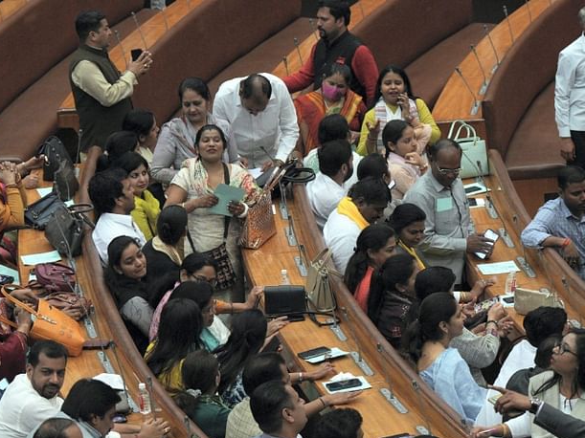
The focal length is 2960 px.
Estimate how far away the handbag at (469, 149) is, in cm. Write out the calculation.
Opposite edges: (460, 120), (479, 177)
Physical span parallel to the image plane ≈ 29.3 cm
Span in pixels = √((479 − 460)² + (177 − 120)²) = 60 px
Depth = focal length × physical span ÷ span in pixels = 2960 × 29.3 ÷ 60 = 1445.5 cm
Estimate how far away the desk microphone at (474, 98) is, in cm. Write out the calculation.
Opposite edges: (457, 68), (472, 115)
Physical span parallel to the image plane ≈ 27.8 cm
Span in pixels = √((472 − 457)² + (115 − 68)²) = 49 px
Depth = focal length × physical span ÷ span in pixels = 2960 × 27.8 ÷ 49 = 1679.3 cm
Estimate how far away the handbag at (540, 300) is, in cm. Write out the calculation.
Opposite edges: (514, 308), (559, 299)
Physical span parallel to the image plane ≈ 18.7 cm
Span in pixels = √((559 − 514)² + (308 − 299)²) = 46 px
Depth = focal length × physical span ÷ span in pixels = 2960 × 18.7 ÷ 46 = 1203.3 cm
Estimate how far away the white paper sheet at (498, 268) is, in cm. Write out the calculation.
Opposite edges: (477, 270), (518, 266)
Physical span parallel to the image plane ≈ 17.5 cm
Span in pixels = √((518 − 477)² + (270 − 266)²) = 41 px
Depth = focal length × physical span ÷ span in pixels = 2960 × 17.5 ÷ 41 = 1263.4 cm
